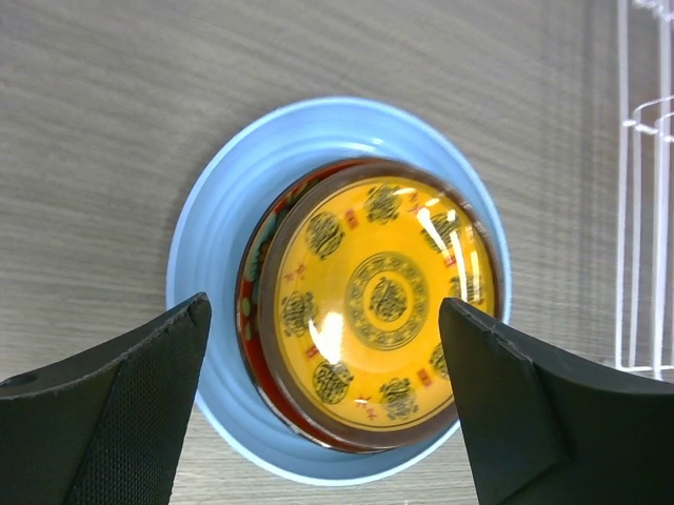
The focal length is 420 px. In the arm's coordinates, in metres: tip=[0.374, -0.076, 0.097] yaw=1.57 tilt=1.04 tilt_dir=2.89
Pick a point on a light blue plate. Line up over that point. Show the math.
Light blue plate: pixel (302, 136)
Where the gripper would land: (283, 304)
Gap right in the picture ~ 0.010 m
Gap up in the picture ~ 0.087 m
Picture right, in the arm's axes = (cos(yaw), sin(yaw)) = (cos(1.57), sin(1.57)) = (0.001, 1.000)
Picture up, in the arm's axes = (-sin(yaw), cos(yaw)) = (-1.000, 0.001)
Move = gap right * picture right + gap up * picture up = 0.010 * (0.001, 1.000) + 0.087 * (-1.000, 0.001) = (-0.087, 0.010) m
Target = tip + move = (0.374, -0.076) + (-0.087, 0.010) = (0.287, -0.066) m
Length of the move = sqrt((-0.087)**2 + 0.010**2) = 0.088 m
Lined up before the move (within 0.02 m)? 0.088 >= 0.02, so no
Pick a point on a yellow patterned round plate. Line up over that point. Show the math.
Yellow patterned round plate: pixel (380, 242)
Where the gripper would land: (283, 304)
Gap right in the picture ~ 0.056 m
Gap up in the picture ~ 0.034 m
Picture right, in the arm's axes = (cos(yaw), sin(yaw)) = (cos(1.57), sin(1.57)) = (0.001, 1.000)
Picture up, in the arm's axes = (-sin(yaw), cos(yaw)) = (-1.000, 0.001)
Move = gap right * picture right + gap up * picture up = 0.056 * (0.001, 1.000) + 0.034 * (-1.000, 0.001) = (-0.034, 0.056) m
Target = tip + move = (0.374, -0.076) + (-0.034, 0.056) = (0.340, -0.020) m
Length of the move = sqrt((-0.034)**2 + 0.056**2) = 0.066 m
Lined up before the move (within 0.02 m)? 0.066 >= 0.02, so no
